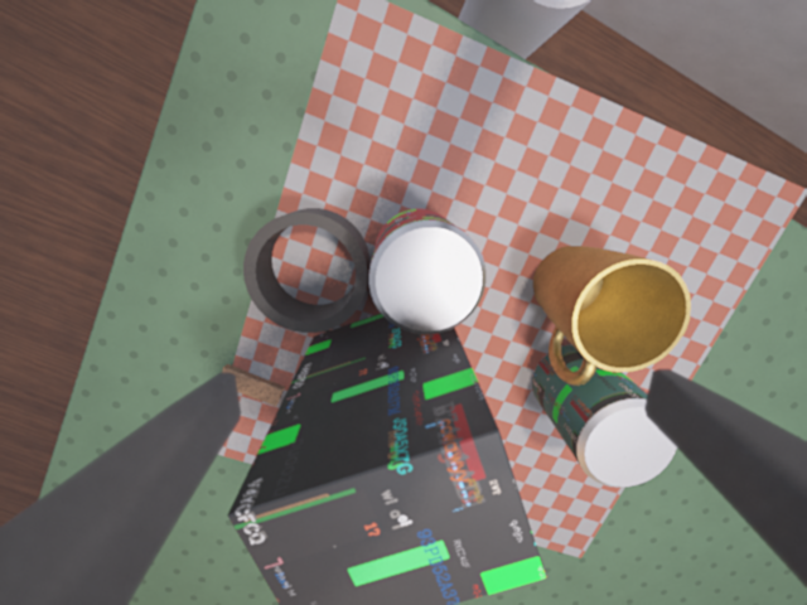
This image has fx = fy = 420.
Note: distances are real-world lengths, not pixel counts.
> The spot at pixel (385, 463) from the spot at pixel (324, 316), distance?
~17.9 centimetres
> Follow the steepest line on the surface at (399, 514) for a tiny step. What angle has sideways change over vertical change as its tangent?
~90°
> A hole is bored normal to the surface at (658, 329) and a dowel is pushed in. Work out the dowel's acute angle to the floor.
~2°
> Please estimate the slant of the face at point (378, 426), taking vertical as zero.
~0°
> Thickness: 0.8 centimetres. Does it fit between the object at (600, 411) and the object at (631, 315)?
no
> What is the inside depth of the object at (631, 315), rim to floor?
~10.1 centimetres
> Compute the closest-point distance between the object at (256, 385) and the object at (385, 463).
~4.5 centimetres
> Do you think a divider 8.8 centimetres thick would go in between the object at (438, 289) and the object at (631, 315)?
no
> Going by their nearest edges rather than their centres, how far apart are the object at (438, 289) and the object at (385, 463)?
~0.5 centimetres
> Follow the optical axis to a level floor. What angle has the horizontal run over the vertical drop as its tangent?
~17°
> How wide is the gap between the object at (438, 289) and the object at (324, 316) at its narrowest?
~0.5 centimetres
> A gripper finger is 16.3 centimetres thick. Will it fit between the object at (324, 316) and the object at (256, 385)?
no
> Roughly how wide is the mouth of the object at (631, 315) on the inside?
~7.4 centimetres
